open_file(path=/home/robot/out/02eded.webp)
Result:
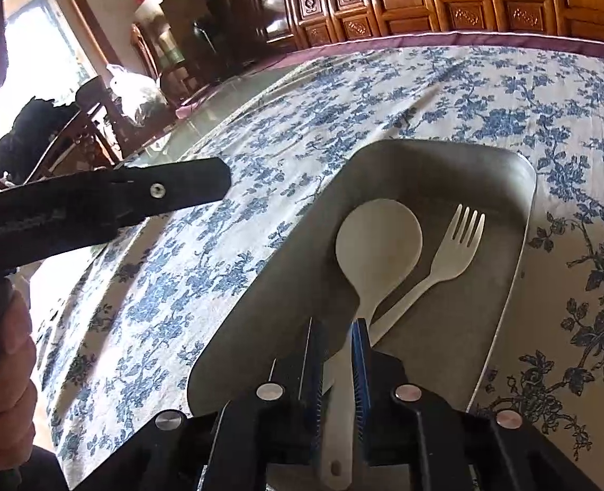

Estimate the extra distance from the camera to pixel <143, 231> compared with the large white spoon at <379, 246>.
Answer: 19.1 cm
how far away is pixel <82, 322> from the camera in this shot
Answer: 32.7 cm
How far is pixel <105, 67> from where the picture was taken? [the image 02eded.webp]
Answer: 161.1 cm
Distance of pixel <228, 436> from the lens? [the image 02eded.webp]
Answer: 6.3 cm
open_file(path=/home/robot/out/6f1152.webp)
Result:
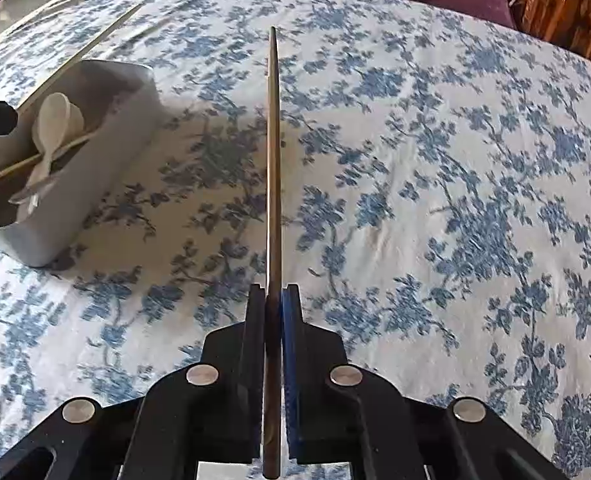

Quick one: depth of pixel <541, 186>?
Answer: 32.2 cm
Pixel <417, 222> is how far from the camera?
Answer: 29.8 cm
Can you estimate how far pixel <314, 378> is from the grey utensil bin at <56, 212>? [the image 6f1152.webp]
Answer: 25.5 cm
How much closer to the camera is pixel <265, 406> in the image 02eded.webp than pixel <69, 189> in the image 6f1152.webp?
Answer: 19.0 cm
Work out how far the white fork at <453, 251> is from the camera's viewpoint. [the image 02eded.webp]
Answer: 18.3 cm
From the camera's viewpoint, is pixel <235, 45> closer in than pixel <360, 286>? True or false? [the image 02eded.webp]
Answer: false
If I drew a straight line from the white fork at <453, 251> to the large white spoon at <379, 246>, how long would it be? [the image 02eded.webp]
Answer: 4.6 cm
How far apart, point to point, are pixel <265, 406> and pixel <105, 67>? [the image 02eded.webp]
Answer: 233.7 cm
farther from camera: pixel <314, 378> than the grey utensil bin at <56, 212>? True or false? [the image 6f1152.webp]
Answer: false
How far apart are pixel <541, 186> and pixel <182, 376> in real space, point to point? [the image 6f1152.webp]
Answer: 36.2 cm
